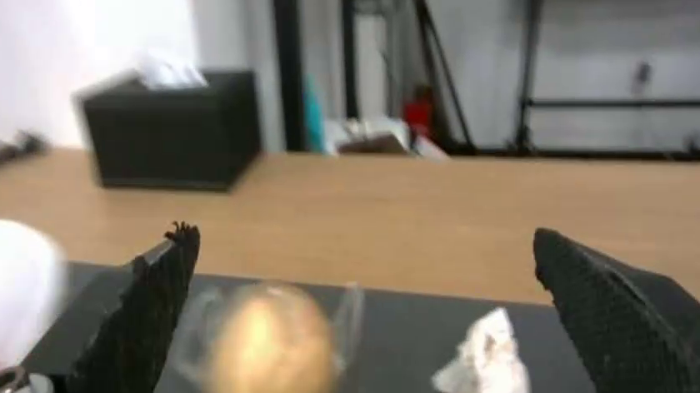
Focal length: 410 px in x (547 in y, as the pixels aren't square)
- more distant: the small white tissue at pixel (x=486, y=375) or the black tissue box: black tissue box
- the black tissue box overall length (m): 0.22
